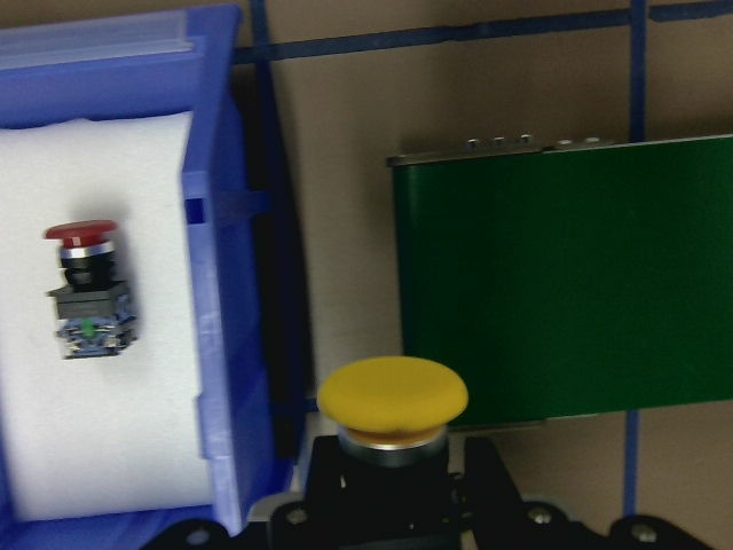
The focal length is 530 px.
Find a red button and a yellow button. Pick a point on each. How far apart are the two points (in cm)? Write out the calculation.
Red button: at (80, 234), depth ~ 29.5 cm
Yellow button: at (391, 395), depth ~ 14.1 cm
Gap in the image plane ~ 17.5 cm
Depth gap = 29.5 - 14.1 = 15.4 cm
Distance = sqrt(gap in the image plane**2 + depth gap**2) = sqrt(17.5**2 + 15.4**2) = 23.3 cm
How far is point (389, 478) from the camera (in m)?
0.13
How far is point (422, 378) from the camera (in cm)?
15.0
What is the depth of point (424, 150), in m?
0.35
